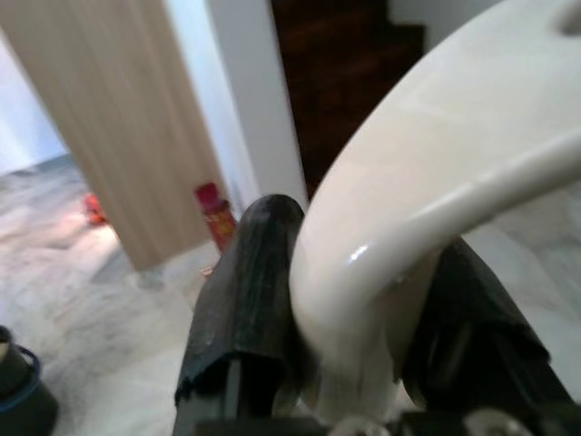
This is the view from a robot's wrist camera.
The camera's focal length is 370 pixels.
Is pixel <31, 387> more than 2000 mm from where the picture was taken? no
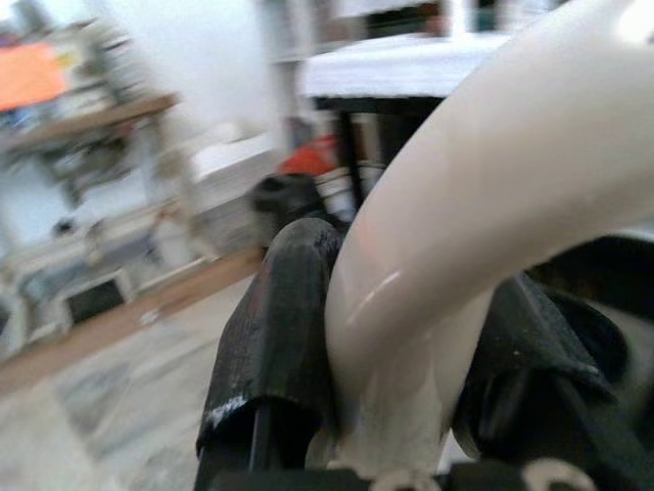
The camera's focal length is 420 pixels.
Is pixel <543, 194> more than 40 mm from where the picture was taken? yes
